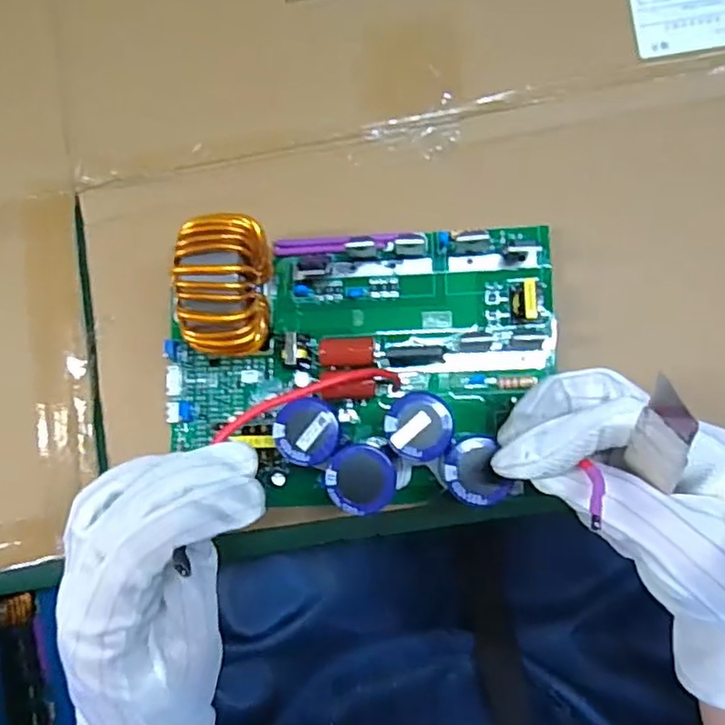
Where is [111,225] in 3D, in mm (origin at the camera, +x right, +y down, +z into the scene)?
(-141, -77, 360)

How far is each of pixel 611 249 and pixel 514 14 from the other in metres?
0.138

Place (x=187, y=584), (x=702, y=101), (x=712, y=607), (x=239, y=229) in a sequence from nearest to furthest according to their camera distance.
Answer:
(x=712, y=607) → (x=187, y=584) → (x=239, y=229) → (x=702, y=101)

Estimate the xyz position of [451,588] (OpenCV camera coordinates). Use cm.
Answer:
(6.0, 15.4, 43.5)

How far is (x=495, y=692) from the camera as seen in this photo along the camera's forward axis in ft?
1.211

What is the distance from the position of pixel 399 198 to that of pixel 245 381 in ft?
0.425

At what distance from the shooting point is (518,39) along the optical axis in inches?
13.70

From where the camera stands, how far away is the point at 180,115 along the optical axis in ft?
1.179

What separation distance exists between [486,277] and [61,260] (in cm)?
23.2

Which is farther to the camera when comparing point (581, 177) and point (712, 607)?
point (581, 177)

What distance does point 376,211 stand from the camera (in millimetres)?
352

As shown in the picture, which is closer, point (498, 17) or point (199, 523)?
point (199, 523)

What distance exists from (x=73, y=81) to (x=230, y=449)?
245 millimetres

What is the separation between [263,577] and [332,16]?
0.346 metres

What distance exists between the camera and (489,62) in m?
0.348

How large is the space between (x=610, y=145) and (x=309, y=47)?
0.174 m

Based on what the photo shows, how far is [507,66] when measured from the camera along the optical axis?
34.7cm

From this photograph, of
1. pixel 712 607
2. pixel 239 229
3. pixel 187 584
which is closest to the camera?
pixel 712 607

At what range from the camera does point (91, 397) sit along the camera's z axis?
346 mm

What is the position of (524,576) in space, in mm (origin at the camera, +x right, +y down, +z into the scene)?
(104, 137, 412)

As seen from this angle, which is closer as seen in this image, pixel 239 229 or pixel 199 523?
pixel 199 523

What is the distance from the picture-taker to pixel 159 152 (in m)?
0.359

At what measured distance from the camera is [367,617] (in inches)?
15.94
